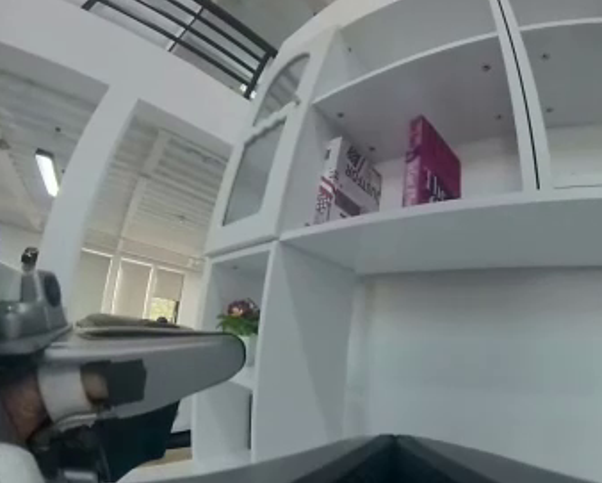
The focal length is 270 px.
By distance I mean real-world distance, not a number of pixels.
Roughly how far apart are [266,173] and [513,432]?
28.04 inches

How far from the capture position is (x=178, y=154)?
251.6cm

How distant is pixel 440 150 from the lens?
1.565 ft

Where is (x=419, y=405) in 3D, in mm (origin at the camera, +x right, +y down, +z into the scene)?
(229, 338, 447)

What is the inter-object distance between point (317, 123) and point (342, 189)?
0.524ft

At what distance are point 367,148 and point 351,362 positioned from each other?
548 mm

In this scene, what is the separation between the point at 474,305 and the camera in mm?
430

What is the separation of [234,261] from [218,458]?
47.5 centimetres

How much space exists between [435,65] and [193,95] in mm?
1977

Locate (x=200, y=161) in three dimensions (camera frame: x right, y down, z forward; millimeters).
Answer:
(-927, -735, 2595)

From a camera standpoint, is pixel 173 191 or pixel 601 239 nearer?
pixel 601 239

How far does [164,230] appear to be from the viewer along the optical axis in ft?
14.891

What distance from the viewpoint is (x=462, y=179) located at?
52.7 cm

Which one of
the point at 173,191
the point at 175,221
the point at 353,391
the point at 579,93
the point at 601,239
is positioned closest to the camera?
the point at 601,239

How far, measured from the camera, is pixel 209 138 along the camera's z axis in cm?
205.5

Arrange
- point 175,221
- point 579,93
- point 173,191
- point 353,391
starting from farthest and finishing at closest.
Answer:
point 175,221 → point 173,191 → point 353,391 → point 579,93

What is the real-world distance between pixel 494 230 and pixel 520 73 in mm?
223

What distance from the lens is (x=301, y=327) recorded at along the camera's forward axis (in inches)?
19.34

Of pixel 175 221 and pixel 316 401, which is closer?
pixel 316 401

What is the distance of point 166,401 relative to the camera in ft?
0.354

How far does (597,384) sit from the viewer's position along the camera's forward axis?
210 mm

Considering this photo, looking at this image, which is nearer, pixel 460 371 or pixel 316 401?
pixel 460 371

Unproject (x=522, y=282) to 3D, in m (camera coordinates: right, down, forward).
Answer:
(0.394, 0.057, 0.371)
